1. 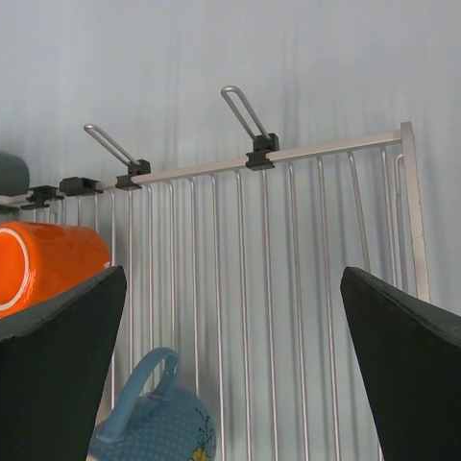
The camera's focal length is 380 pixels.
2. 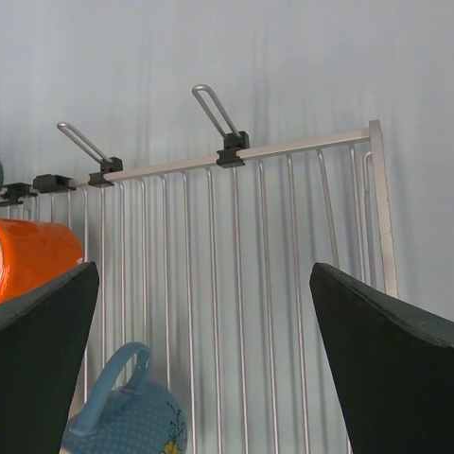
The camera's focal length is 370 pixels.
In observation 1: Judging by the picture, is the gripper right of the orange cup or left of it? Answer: right
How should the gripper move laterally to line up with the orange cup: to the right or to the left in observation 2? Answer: left
